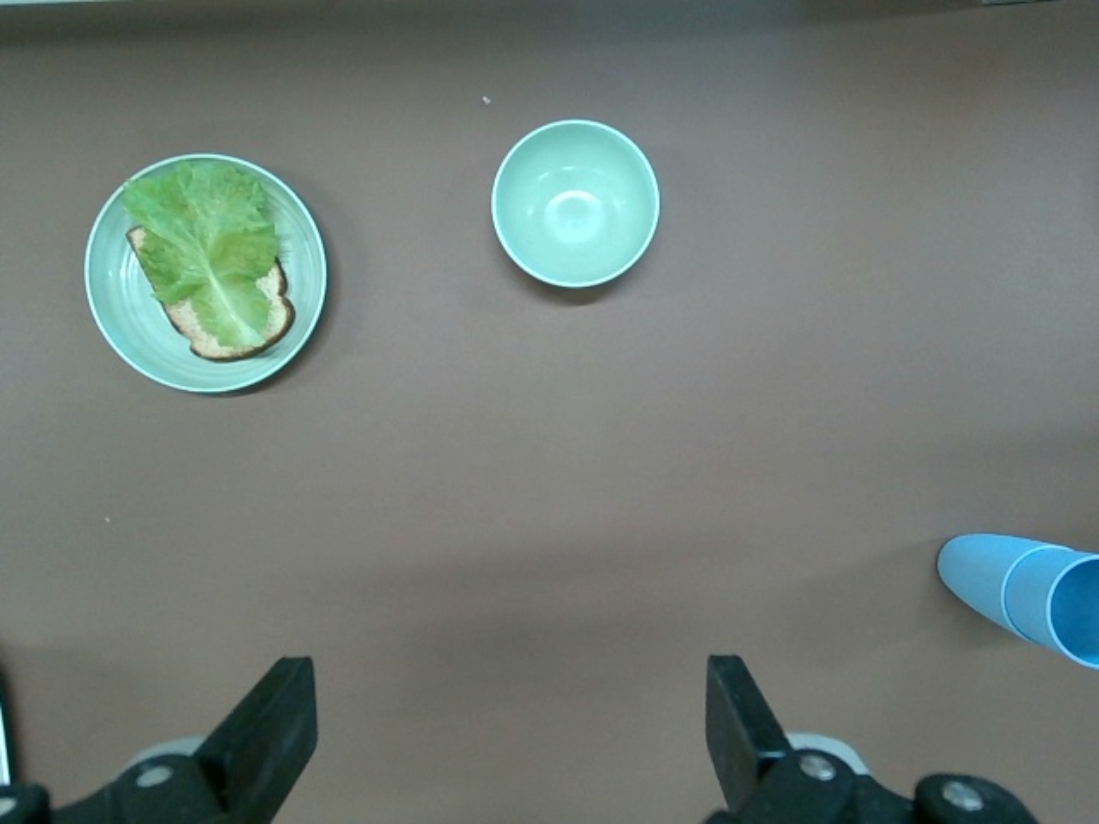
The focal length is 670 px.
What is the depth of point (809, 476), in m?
0.60
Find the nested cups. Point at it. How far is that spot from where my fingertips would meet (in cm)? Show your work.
Where the fingertips would meet: at (513, 671), depth ~ 16.4 cm
Nested cups: at (1027, 594), depth ~ 48.0 cm
Ahead = object depth - fingertip depth = 48.0 - 16.4 = 31.6 cm
Right of the fingertips ~ 35.5 cm
Down from the fingertips ~ 6.6 cm
Straight-line distance = sqrt(ahead**2 + right**2 + down**2) = sqrt(31.6**2 + 35.5**2 + 6.6**2) = 48.0 cm
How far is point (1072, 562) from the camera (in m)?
0.46
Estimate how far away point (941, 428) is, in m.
0.60
